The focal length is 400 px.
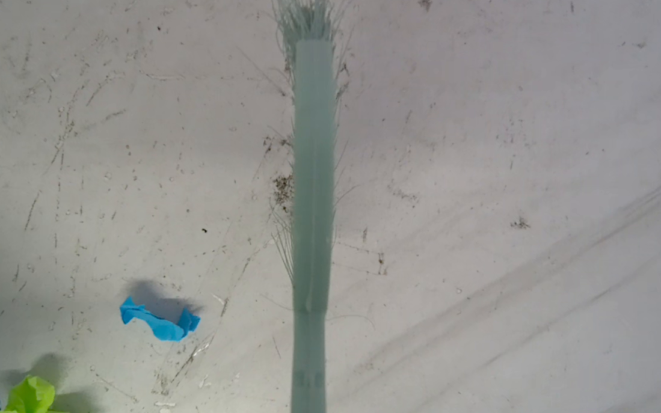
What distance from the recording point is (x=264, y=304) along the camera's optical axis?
24.0 centimetres

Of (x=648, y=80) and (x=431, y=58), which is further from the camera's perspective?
(x=648, y=80)

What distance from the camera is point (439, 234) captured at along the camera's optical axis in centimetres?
26.5

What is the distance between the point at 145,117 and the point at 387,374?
8.14 inches

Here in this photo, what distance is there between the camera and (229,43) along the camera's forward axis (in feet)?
0.789

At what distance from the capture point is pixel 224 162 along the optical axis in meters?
0.238

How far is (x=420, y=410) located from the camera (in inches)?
10.19

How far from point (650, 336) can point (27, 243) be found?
0.408 meters

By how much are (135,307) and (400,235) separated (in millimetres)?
164

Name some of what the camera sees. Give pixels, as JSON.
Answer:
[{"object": "pale green brush", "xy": [314, 169]}]

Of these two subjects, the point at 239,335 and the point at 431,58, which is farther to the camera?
the point at 431,58

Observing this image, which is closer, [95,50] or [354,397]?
[95,50]

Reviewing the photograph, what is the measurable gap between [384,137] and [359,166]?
24 millimetres

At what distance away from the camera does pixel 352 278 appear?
0.252 metres

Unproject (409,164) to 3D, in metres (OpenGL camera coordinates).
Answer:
(0.049, 0.024, -0.262)

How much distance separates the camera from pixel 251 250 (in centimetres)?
23.9

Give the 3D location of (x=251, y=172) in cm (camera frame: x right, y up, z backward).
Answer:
(-4.8, 1.8, -24.1)

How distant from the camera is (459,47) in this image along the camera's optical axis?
271mm
